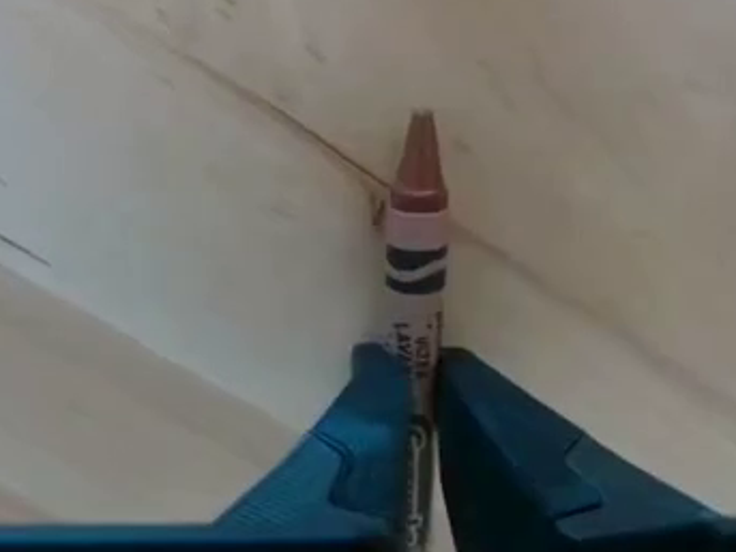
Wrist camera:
What's the depth of the grey paper wrapper near [413, 258] in this frame? Answer in a sentence.
Answer: That's 8.1 cm.
Check which of point [464, 22] and point [228, 546] is farther from the camera. Answer in a sentence.
Answer: That's point [464, 22].
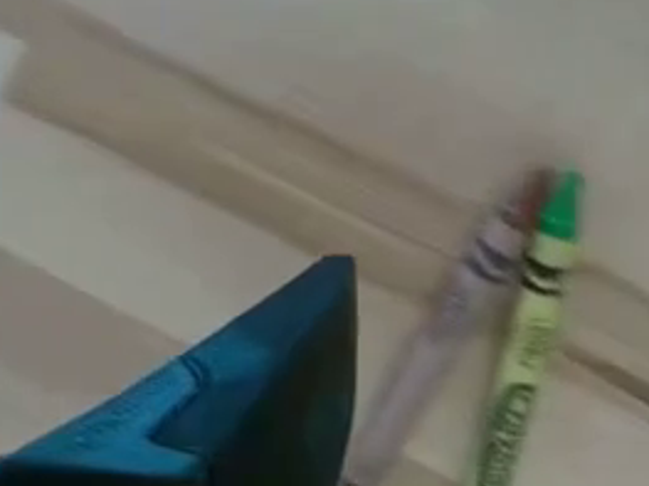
What's the depth of the brownish crayon near [425, 358] in this frame? Answer in a sentence.
Answer: That's 17.4 cm.
Check which of point [255, 430] and point [430, 265] is farther from the camera. Answer in a sentence.
Answer: That's point [430, 265].
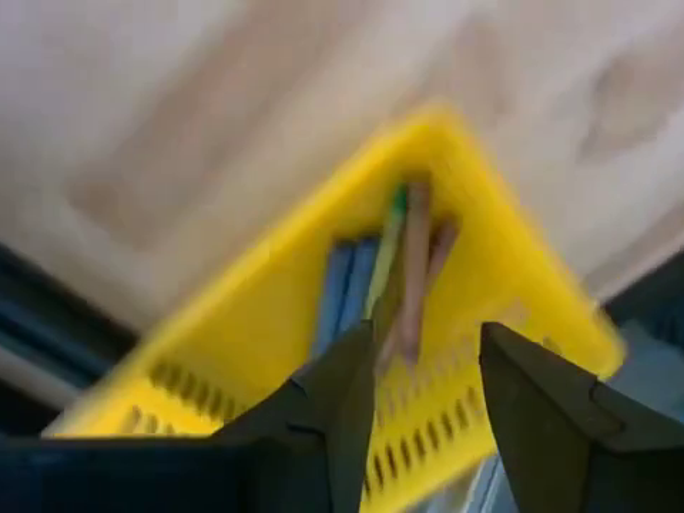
What's the depth of point [47, 308] in this frame? Answer in a sentence.
Answer: That's 17.8 cm.
Check which of point [536, 221] and point [298, 111] is farther from the camera. Answer in a sentence.
Answer: That's point [536, 221].
